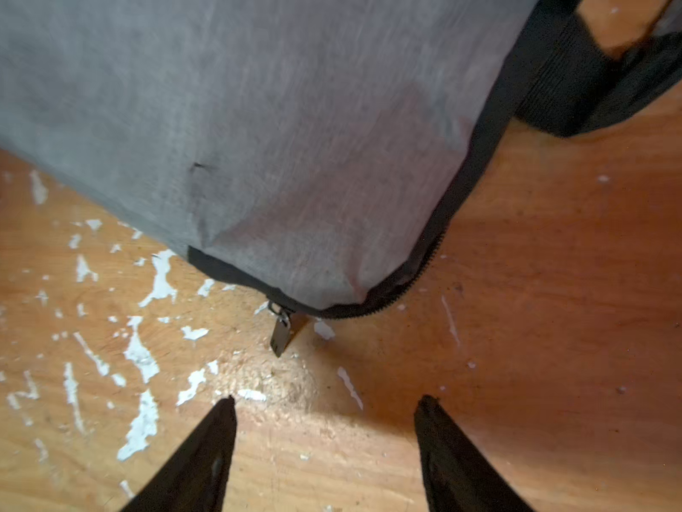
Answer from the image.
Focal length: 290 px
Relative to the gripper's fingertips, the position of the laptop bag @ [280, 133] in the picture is higher.
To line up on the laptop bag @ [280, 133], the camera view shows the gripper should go up.
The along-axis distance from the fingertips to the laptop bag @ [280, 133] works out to 4 cm.
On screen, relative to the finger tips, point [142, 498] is lower.
